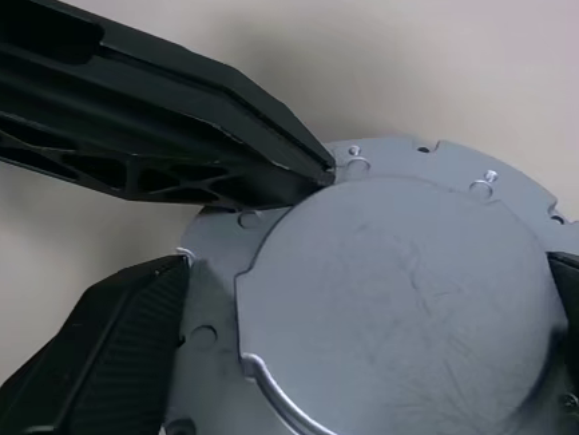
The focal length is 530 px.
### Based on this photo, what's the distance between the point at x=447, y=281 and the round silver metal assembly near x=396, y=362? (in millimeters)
17 mm.

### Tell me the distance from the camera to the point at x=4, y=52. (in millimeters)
86 mm.

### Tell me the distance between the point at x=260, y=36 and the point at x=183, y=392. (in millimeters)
131 mm.

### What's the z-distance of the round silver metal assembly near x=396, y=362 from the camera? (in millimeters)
83 mm.

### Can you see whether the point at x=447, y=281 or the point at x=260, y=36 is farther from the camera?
The point at x=260, y=36.

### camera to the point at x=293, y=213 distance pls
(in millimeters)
99 mm.

